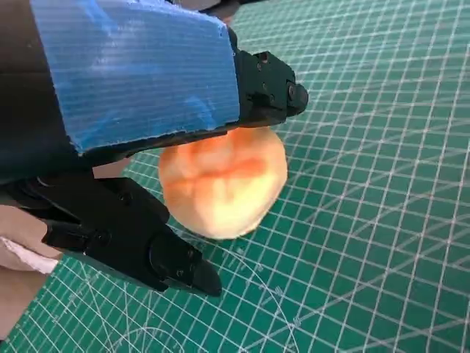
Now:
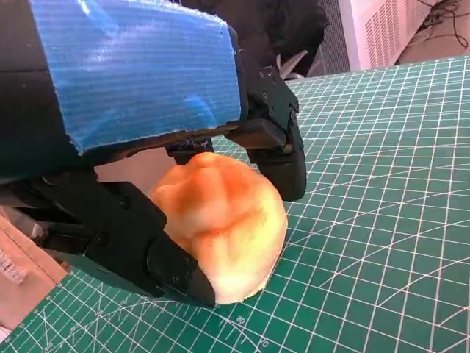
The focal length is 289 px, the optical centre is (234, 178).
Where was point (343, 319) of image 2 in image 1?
[322, 247]
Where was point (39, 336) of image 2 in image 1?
[76, 270]
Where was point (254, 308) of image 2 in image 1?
[250, 241]
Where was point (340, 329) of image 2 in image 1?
[319, 255]
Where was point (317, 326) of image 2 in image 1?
[302, 253]
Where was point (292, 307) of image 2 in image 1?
[282, 239]
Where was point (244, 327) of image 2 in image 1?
[243, 257]
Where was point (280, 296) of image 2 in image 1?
[272, 231]
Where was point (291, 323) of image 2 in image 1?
[281, 252]
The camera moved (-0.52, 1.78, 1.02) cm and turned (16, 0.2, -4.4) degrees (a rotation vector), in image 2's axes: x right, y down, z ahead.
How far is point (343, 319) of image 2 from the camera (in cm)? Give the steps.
Match in image 1: (322, 247)
Lens distortion: small
Corrected for the turn = (322, 247) rotated by (-16, -0.2, 4.4) degrees = (322, 349)
Disparity in y = 349 - 319 = 30 px
Pixels from centre = 349 - 178 = 171 px
Depth = (focal length × move down - pixels from centre × move ahead) / disparity = (289 × 1.78 - 171 × 1.02) / 30 = (514.42 - 174.42) / 30 = 340 / 30 = 11.3 cm
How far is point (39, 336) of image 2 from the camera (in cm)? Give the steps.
Match in image 1: (76, 270)
Lens distortion: small
Corrected for the turn = (76, 270) rotated by (-16, -0.2, 4.4) degrees = (42, 355)
Disparity in y = 355 - 336 = 19 px
Pixels from centre = 355 - 178 = 177 px
Depth = (focal length × move down - pixels from centre × move ahead) / disparity = (289 × 1.78 - 177 × 1.02) / 19 = (514.42 - 180.54) / 19 = 333.88 / 19 = 17.6 cm
